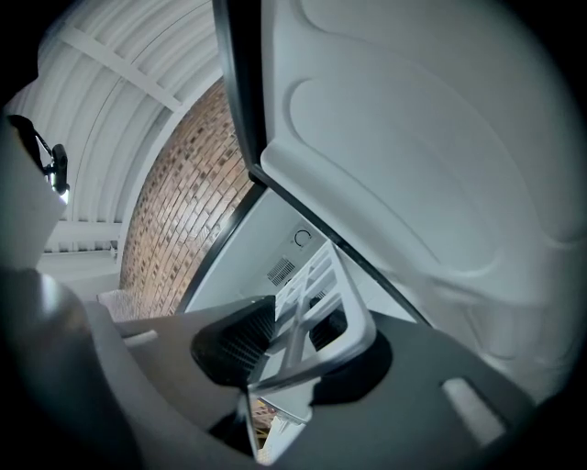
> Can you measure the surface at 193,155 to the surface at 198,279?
81.9 centimetres.
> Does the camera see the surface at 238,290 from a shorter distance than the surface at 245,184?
Yes.
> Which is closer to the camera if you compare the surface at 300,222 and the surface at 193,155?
The surface at 300,222.
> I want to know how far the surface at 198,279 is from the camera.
21.7 centimetres.
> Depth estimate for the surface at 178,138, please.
71.3 centimetres.
